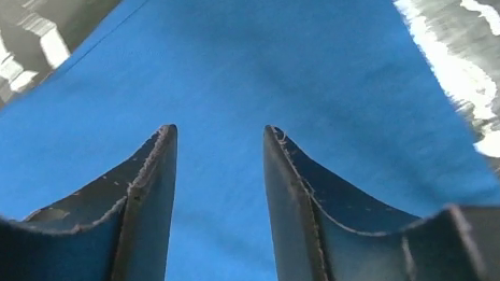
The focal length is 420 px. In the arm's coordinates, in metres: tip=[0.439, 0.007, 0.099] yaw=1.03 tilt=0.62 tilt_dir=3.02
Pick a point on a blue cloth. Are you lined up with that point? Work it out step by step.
Blue cloth: at (268, 24)
Where the gripper would land if it went straight down: (265, 71)
Error right in the picture ≈ 0.001 m
Error up in the picture ≈ 0.026 m
Picture right, in the arm's axes = (cos(yaw), sin(yaw)) = (cos(1.03), sin(1.03)) = (0.515, 0.857)
Picture up, in the arm's axes = (-sin(yaw), cos(yaw)) = (-0.857, 0.515)
Move = error right · picture right + error up · picture up = 0.001 · (0.515, 0.857) + 0.026 · (-0.857, 0.515) = (-0.022, 0.014) m
Target = tip + move = (0.439, 0.007) + (-0.022, 0.014) = (0.417, 0.021) m
Distance to move = √((-0.022)² + 0.014²) = 0.026 m
Lined up (within 0.02 m)? 0.026 ≥ 0.02, so no
